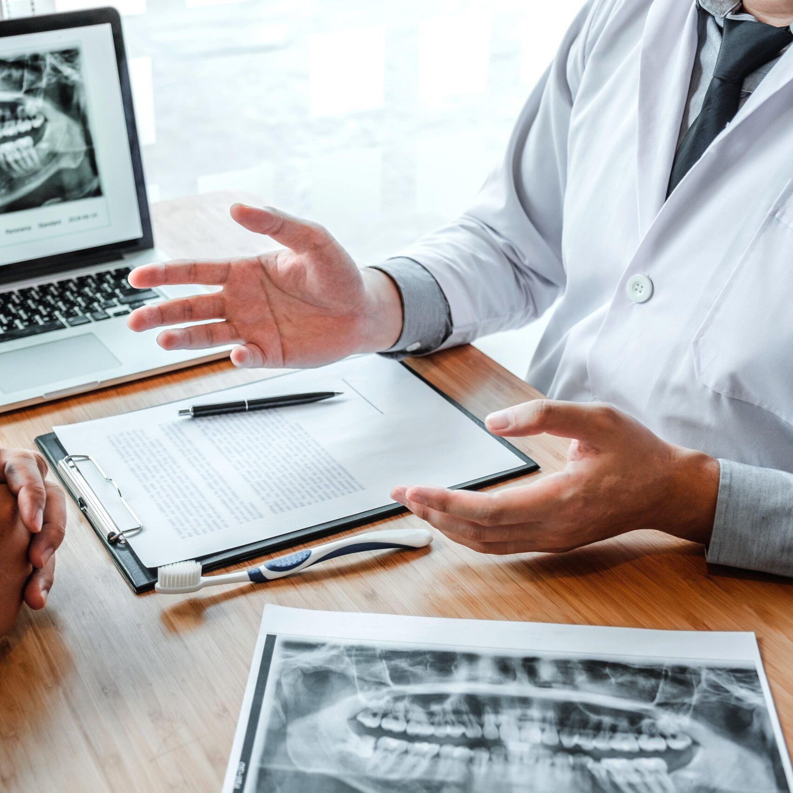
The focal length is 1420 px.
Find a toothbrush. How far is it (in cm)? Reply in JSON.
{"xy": [287, 565], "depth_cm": 93.6}
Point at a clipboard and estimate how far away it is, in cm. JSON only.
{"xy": [231, 555], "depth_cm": 94.7}
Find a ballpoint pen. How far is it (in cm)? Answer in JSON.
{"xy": [256, 404], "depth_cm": 109.5}
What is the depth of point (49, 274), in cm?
128.2
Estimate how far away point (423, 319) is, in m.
1.16
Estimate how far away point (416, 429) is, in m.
1.07
